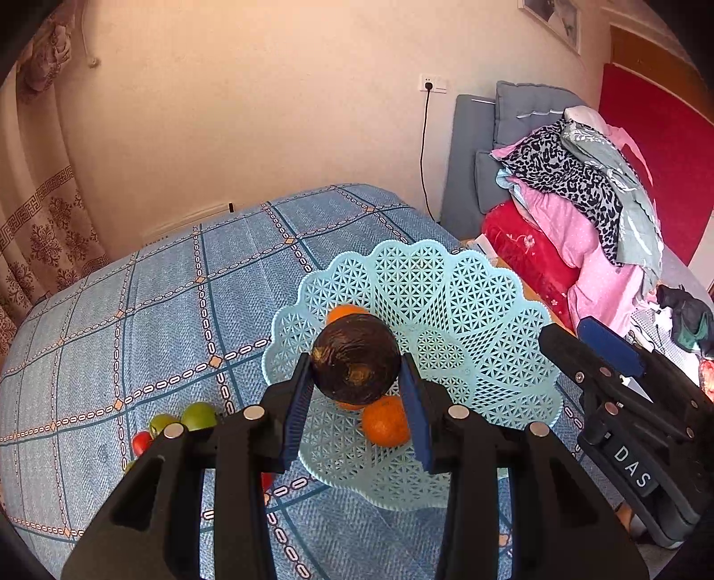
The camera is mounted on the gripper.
* **pixel (x=554, y=335) observed depth (cm):** 11.5
* **pixel (x=296, y=314) distance to camera (cm):** 21.4
* **camera depth of pixel (x=388, y=126) (cm):** 106.2
